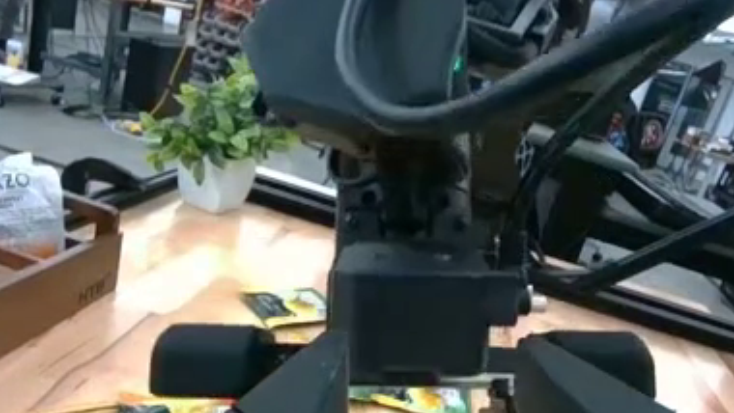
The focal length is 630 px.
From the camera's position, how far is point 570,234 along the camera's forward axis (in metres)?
1.140

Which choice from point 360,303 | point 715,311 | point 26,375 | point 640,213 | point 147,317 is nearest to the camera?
point 360,303

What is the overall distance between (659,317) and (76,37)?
4131 millimetres

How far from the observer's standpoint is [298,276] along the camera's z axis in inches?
24.63

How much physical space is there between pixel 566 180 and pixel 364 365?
101.0 centimetres

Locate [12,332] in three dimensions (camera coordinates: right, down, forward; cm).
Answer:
(-22.3, 8.0, 39.3)

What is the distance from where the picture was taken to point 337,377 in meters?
0.085

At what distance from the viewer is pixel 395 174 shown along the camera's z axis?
0.184 meters

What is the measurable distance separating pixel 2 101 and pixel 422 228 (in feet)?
13.715

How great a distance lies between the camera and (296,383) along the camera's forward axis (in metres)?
0.082

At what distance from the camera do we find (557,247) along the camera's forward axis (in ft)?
3.791

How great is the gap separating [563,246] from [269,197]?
0.601 meters

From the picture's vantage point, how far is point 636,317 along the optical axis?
78.7 cm

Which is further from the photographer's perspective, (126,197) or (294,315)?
(126,197)

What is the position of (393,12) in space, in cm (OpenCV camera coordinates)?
(0.7, -5.2, 17.3)

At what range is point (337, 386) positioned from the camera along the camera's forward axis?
0.084 metres

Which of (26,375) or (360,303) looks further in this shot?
(26,375)

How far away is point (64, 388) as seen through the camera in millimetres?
378

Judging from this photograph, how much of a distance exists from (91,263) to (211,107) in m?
0.281

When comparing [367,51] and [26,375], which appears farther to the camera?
[26,375]

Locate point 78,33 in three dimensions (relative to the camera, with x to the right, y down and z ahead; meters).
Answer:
(-1.810, -1.078, 4.047)

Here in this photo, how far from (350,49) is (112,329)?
0.365 metres

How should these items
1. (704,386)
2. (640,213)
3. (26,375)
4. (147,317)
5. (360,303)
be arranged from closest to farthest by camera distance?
(360,303) → (26,375) → (147,317) → (704,386) → (640,213)
